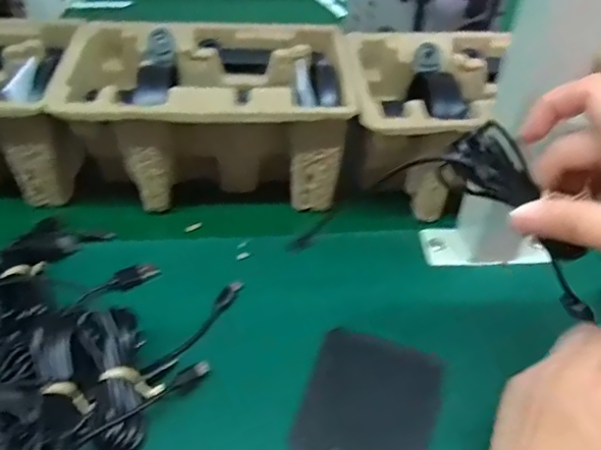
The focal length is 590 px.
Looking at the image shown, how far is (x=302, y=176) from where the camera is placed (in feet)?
1.608

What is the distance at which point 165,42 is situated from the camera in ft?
1.642

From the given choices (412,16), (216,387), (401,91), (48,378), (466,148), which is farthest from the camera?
(412,16)

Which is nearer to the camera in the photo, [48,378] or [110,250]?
[48,378]

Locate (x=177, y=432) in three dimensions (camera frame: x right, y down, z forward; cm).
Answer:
(-7.6, 12.8, 36.9)

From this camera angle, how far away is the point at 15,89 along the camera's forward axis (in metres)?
0.464

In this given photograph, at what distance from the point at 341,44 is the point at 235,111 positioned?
0.131 m

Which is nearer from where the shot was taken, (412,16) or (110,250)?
(110,250)

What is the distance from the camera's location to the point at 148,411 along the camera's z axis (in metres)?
0.365

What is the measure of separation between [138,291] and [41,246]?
0.088 meters

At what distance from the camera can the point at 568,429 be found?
0.904ft

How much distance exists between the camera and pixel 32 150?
1.544 ft

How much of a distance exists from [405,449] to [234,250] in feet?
0.645

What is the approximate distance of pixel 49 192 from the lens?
494 millimetres

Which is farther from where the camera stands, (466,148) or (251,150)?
(251,150)

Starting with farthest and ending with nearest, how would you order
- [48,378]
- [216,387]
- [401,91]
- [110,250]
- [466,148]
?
[401,91]
[110,250]
[216,387]
[48,378]
[466,148]

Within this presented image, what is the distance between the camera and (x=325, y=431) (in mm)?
361

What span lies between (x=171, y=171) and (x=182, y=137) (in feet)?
0.117

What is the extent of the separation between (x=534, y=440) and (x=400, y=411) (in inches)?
4.12

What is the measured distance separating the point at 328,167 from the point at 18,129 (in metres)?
0.236

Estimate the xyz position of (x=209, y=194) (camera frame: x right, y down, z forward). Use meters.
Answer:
(-0.088, -0.029, 0.574)

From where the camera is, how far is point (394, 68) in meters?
0.522

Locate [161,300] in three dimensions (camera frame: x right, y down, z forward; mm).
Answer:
(-100, 55, 430)
